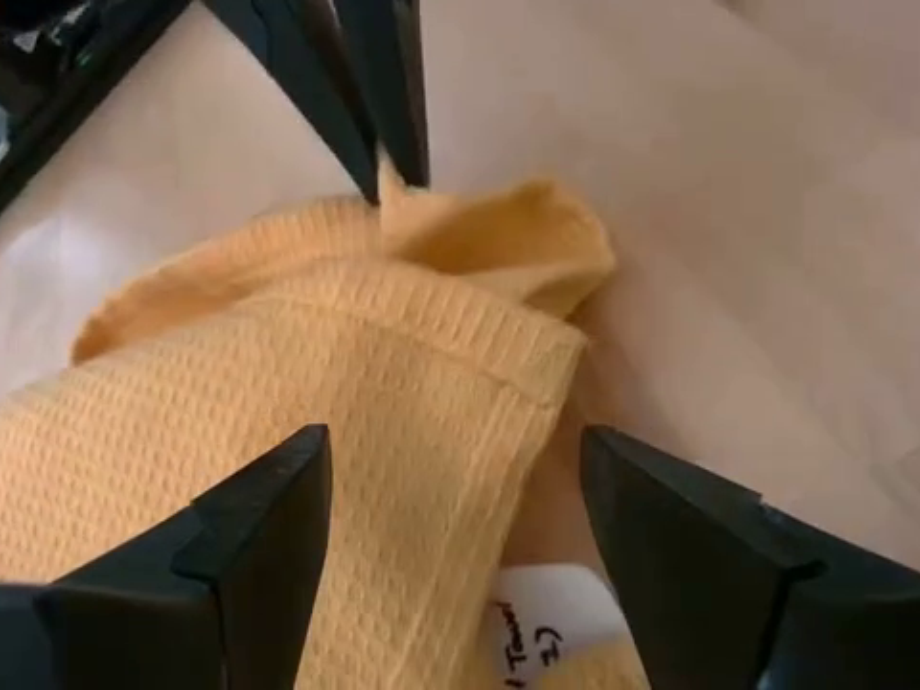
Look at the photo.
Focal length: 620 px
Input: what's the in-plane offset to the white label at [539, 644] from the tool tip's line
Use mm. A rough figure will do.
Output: 16 mm right / 44 mm down
